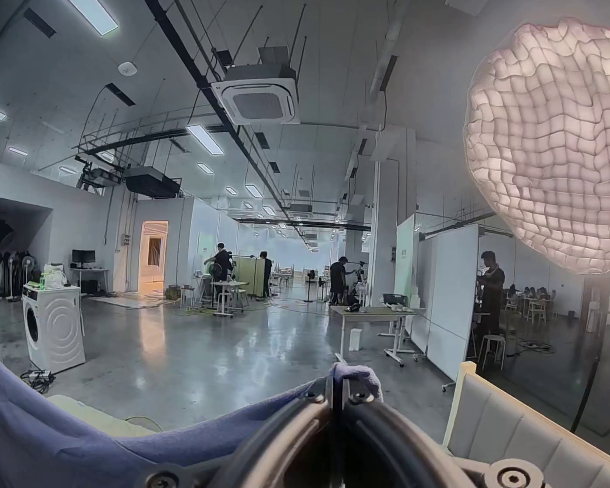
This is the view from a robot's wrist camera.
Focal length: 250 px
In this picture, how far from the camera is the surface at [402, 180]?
approx. 5.97 m
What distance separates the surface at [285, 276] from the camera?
approx. 6.84 m
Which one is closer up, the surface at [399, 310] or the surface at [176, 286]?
the surface at [399, 310]
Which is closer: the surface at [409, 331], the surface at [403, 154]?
the surface at [409, 331]
